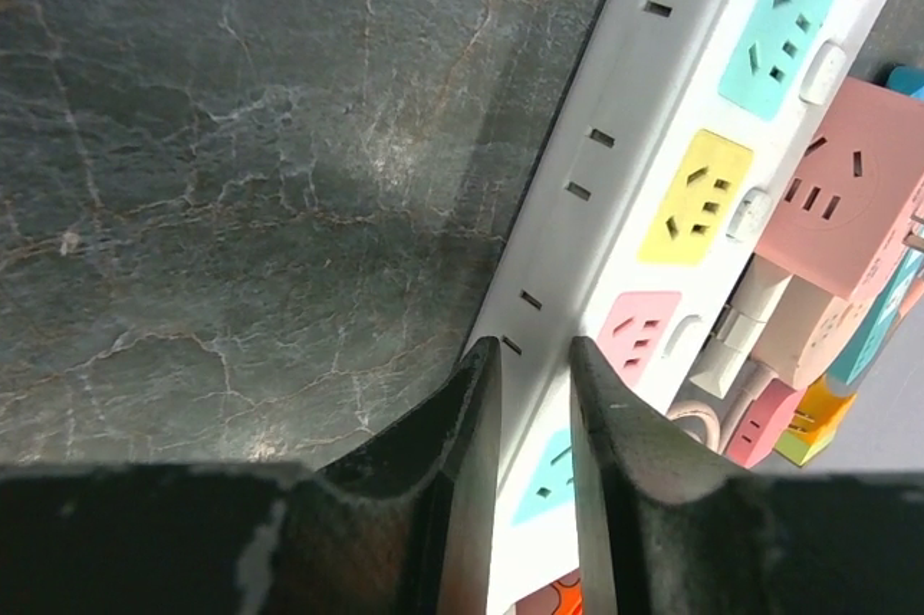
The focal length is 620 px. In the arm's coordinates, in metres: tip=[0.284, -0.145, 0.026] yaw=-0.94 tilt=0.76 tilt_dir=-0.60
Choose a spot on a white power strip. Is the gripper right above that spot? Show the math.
White power strip: at (658, 91)
Where the gripper would land: (532, 349)
Gap right in the picture: about 0.032 m
Gap up in the picture: about 0.057 m
Picture right, in the arm's axes = (cos(yaw), sin(yaw)) = (cos(-0.94), sin(-0.94)) = (0.590, -0.808)
Picture up, in the arm's axes = (-sin(yaw), cos(yaw)) = (0.808, 0.590)
Move = gap right * picture right + gap up * picture up = 0.032 * (0.590, -0.808) + 0.057 * (0.808, 0.590) = (0.065, 0.008) m
Target = tip + move = (0.284, -0.145) + (0.065, 0.008) = (0.349, -0.137) m
Length of the move = sqrt(0.065^2 + 0.008^2) = 0.065 m
Lined up (within 0.02 m)? 0.065 >= 0.02, so no
